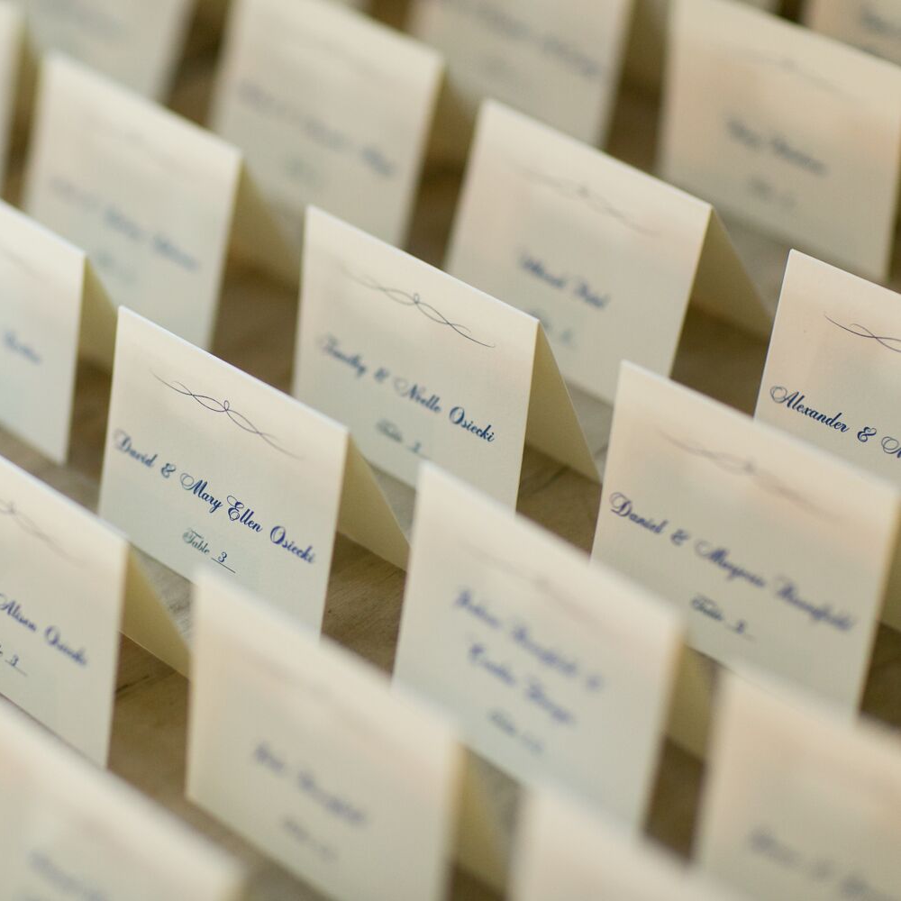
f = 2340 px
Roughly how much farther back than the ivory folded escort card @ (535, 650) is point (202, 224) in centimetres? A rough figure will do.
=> 14 cm, approximately.
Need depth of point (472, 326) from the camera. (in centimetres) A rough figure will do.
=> It's 66 cm away.
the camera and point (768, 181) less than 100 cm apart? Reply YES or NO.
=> YES
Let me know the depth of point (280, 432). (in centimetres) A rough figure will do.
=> Depth: 64 cm.
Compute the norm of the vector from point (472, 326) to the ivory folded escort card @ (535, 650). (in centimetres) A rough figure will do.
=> My estimate is 11 cm.
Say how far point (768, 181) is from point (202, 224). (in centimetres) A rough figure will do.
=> It comes to 18 cm.
